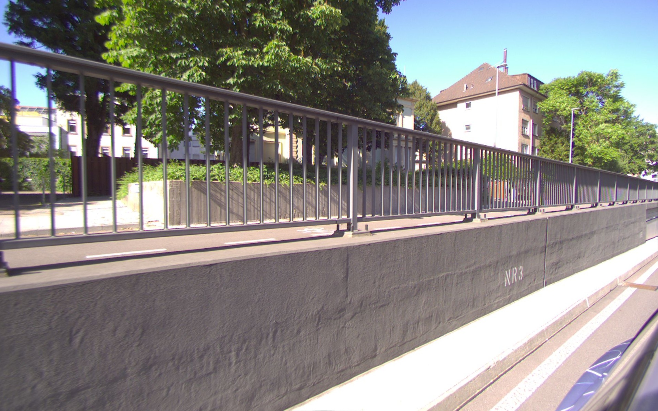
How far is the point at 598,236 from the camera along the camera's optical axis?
7.64 meters

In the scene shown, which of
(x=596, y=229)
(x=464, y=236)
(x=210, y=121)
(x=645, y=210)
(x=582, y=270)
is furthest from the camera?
(x=645, y=210)

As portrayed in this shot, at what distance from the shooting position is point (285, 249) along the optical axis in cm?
549

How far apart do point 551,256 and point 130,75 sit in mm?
6162

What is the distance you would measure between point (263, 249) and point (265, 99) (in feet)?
11.2

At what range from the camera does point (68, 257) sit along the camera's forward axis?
4.55m

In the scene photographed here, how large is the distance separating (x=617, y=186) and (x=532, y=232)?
27.8ft

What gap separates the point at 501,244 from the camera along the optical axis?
4284 mm

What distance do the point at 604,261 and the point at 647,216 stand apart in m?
7.16

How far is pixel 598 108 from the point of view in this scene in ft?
139

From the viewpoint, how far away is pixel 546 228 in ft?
17.6

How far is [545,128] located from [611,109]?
6461 millimetres

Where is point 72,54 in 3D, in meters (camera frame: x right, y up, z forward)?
(-1.22, 0.69, 1.65)

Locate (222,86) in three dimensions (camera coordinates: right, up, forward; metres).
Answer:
(-0.65, 0.71, 2.18)

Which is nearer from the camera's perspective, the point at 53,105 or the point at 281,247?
the point at 53,105

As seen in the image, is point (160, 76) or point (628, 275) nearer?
point (160, 76)

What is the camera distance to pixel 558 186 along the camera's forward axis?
6.81m

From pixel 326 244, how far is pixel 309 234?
132 cm

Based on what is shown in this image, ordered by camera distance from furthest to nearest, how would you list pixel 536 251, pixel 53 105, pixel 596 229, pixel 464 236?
1. pixel 596 229
2. pixel 536 251
3. pixel 464 236
4. pixel 53 105

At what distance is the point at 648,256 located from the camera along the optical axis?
9154 mm

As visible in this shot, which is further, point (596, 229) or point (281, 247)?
point (596, 229)

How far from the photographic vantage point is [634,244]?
1097cm

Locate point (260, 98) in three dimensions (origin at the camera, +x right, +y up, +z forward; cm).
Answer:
(-45, 69, 236)
